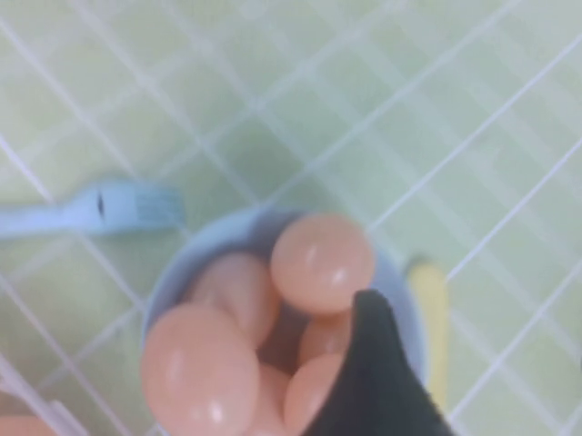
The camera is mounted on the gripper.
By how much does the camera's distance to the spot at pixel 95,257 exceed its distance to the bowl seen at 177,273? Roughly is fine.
4 cm
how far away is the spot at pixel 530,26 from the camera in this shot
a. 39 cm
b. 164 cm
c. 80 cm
a
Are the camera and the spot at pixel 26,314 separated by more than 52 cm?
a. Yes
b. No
b
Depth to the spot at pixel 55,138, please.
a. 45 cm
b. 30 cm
b
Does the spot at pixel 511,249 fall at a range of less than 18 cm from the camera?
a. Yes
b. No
b
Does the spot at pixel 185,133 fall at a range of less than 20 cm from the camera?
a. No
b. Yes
a
